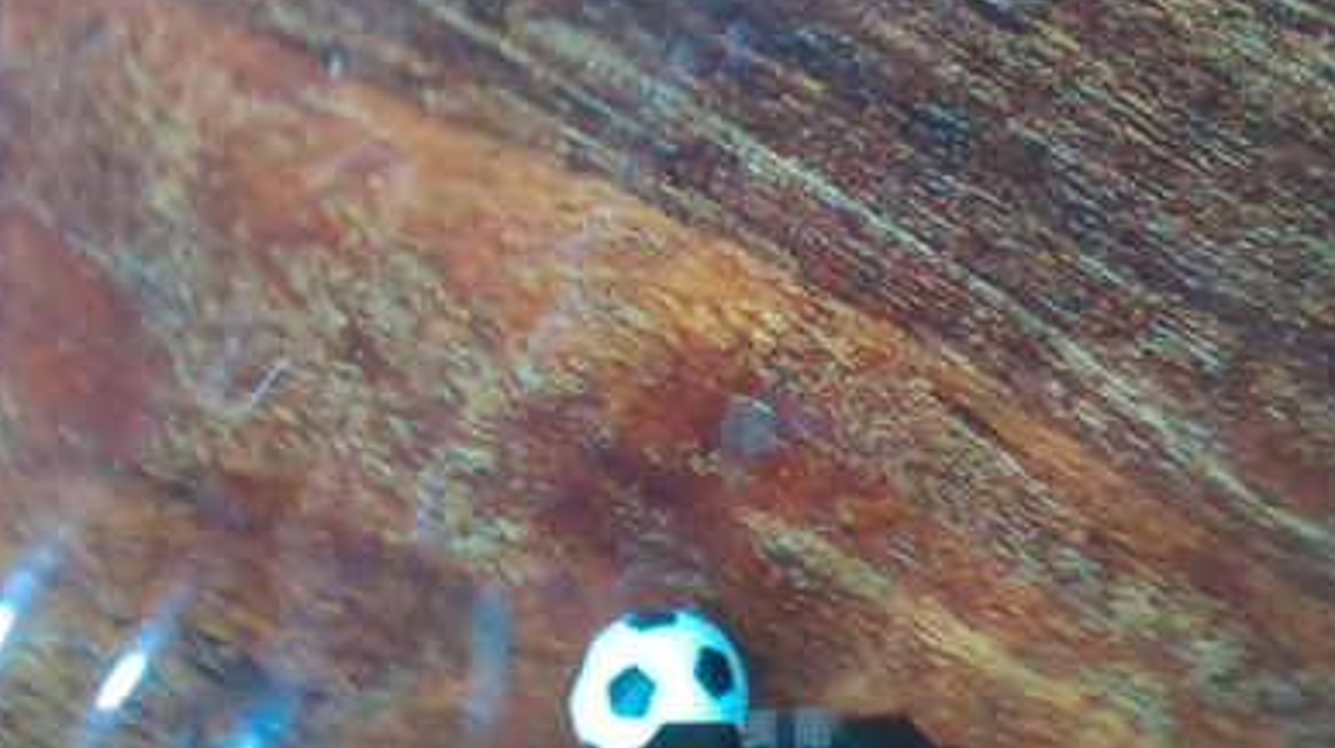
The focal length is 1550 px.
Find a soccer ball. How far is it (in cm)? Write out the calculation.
Position in the image: (660, 666)
Opposite edges: (570, 701), (737, 656)
Apparent size = √((737 − 570)² + (701 − 656)²) = 173 px
Physical size ≈ 3.4 cm
Depth = focal length × physical size ÷ apparent size = 1550 × 3.4 ÷ 173 = 30.5 cm
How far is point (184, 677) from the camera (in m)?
0.331
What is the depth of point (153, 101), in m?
0.310
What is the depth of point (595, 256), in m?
0.319
